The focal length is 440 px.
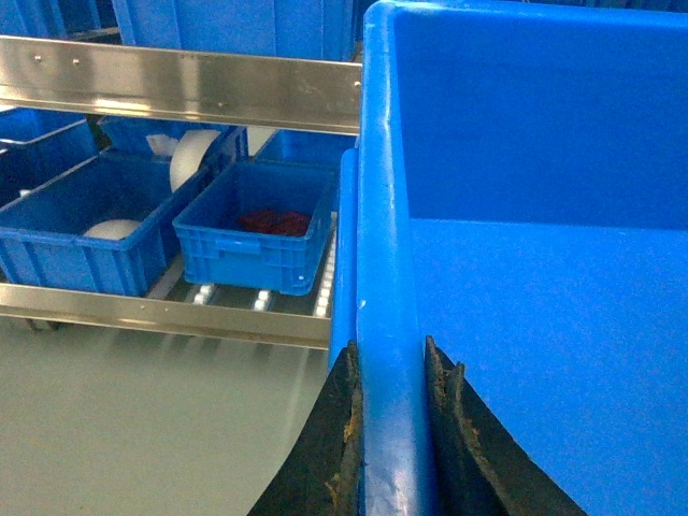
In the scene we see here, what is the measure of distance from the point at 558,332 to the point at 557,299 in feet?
0.091

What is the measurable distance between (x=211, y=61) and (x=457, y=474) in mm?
616

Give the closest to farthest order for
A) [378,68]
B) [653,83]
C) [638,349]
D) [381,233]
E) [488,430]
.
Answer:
[488,430] < [381,233] < [378,68] < [653,83] < [638,349]

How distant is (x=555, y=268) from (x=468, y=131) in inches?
5.02

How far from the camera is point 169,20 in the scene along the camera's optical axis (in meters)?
0.559

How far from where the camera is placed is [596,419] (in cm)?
25.6

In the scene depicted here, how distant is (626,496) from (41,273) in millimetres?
1093

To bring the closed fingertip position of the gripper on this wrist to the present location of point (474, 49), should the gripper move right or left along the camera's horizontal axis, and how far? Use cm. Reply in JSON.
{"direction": "right", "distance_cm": 5.4}

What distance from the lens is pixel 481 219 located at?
34.6 cm

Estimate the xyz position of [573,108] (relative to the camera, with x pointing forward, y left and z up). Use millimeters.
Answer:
(255, -129, 94)

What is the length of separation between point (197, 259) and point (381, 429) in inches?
37.97

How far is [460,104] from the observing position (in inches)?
9.99

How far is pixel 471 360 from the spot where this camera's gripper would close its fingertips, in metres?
0.188

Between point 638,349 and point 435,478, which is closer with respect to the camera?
point 435,478

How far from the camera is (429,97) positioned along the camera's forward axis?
0.819 ft

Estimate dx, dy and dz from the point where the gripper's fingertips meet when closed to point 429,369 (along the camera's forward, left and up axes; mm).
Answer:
(-15, -6, 2)

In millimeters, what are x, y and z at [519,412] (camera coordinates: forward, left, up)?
(255, -97, -86)

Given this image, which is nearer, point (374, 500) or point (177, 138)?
point (374, 500)

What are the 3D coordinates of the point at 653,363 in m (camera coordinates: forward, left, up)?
(0.279, -0.193, -0.063)

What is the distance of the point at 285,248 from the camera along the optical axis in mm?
935

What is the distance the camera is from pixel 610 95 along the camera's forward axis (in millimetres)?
246

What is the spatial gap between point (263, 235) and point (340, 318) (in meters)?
0.835

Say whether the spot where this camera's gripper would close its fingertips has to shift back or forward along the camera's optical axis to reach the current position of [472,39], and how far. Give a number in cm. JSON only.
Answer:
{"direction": "forward", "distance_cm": 12.3}

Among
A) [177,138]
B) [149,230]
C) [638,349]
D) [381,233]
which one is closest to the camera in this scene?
[381,233]

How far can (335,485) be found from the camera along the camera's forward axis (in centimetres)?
6.3

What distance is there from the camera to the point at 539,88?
0.243 meters

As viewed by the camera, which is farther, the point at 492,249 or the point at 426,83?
the point at 492,249
